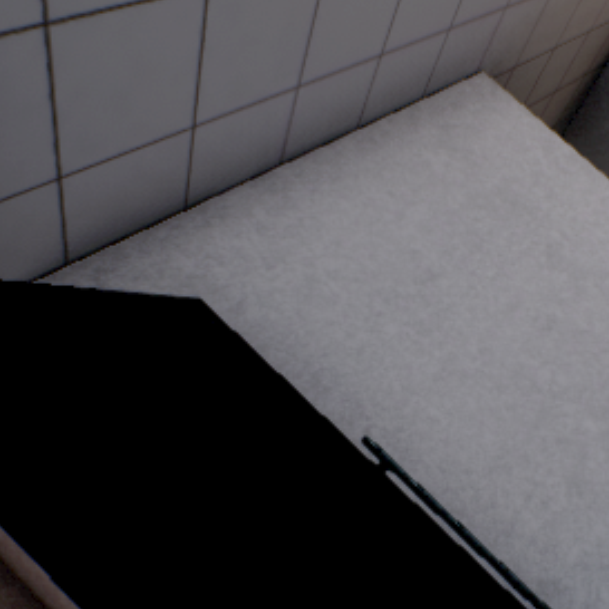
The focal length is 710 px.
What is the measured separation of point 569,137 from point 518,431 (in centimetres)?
453

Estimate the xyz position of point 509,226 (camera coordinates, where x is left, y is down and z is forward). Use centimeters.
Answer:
(-100, -37, 336)

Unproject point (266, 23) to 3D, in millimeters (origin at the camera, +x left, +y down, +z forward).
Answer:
(89, -900, 2550)

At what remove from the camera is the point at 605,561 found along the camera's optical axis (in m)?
2.35

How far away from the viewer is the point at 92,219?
2.61 meters

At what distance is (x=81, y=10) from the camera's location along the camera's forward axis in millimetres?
2036

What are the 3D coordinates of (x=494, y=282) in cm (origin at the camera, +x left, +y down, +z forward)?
(-85, -9, 310)

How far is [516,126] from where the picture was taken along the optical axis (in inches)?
152

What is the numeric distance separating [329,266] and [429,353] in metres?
0.54

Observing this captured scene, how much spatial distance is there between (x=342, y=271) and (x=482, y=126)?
1.40 m

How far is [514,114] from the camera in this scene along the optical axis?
3.93 meters

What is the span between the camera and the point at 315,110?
3130 millimetres

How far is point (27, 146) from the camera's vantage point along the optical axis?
87.2 inches

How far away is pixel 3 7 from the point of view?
1891mm

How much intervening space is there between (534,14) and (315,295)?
2.36 m

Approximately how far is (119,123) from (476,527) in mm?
1717

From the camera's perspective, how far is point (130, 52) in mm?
2237

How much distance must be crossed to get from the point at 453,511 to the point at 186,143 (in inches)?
62.0
